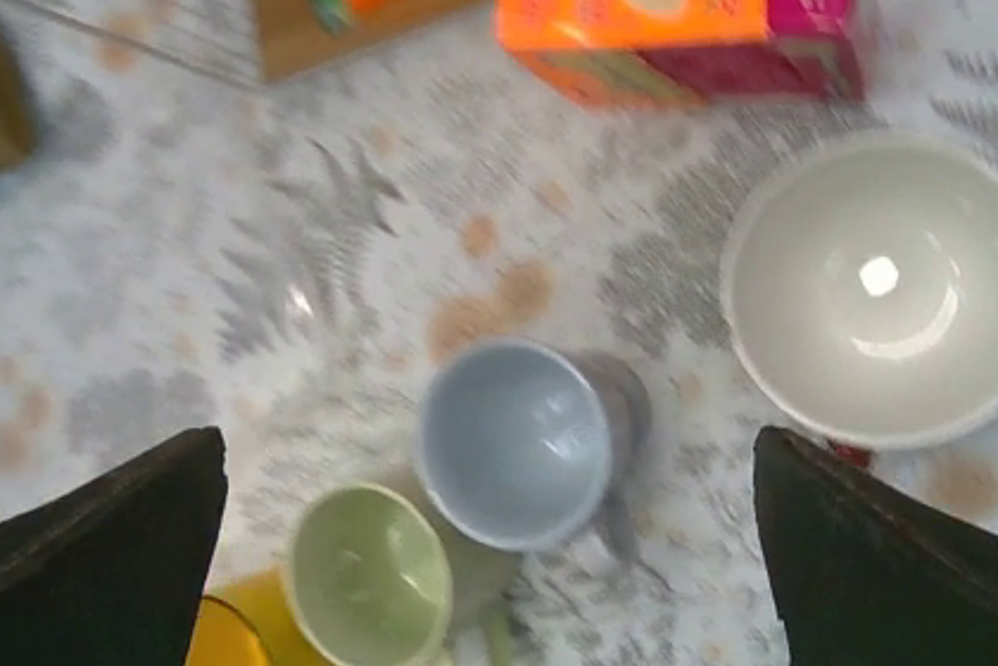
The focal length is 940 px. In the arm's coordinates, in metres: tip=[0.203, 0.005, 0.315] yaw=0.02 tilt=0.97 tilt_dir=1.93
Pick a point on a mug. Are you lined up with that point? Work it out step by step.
Mug: at (386, 581)
Going straight down, the gripper lands at: (751, 385)
Error right in the picture: about -0.194 m
Error up in the picture: about -0.107 m
Picture right, in the arm's axes = (cos(yaw), sin(yaw)) = (cos(0.02), sin(0.02)) = (1.000, 0.020)
Picture up, in the arm's axes = (-sin(yaw), cos(yaw)) = (-0.020, 1.000)
Move = error right * picture right + error up * picture up = -0.194 * (1.000, 0.020) + (-0.107) * (-0.020, 1.000) = (-0.192, -0.111) m
New position = tip + move = (0.203, 0.005) + (-0.192, -0.111) = (0.011, -0.106) m
Distance to move = sqrt((-0.192)^2 + (-0.111)^2) = 0.222 m
Lined up (within 0.02 m)? 0.222 >= 0.02, so no
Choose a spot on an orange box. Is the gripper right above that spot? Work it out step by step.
Orange box: at (709, 10)
Going straight down, the gripper lands at: (751, 385)
Error right in the picture: about -0.009 m
Error up in the picture: about 0.134 m
Picture right, in the arm's axes = (cos(yaw), sin(yaw)) = (cos(0.02), sin(0.02)) = (1.000, 0.020)
Picture up, in the arm's axes = (-sin(yaw), cos(yaw)) = (-0.020, 1.000)
Move = error right * picture right + error up * picture up = -0.009 * (1.000, 0.020) + 0.134 * (-0.020, 1.000) = (-0.012, 0.134) m
New position = tip + move = (0.203, 0.005) + (-0.012, 0.134) = (0.191, 0.139) m
Distance to move = sqrt((-0.012)^2 + 0.134^2) = 0.135 m
Lined up (within 0.02 m)? 0.135 >= 0.02, so no
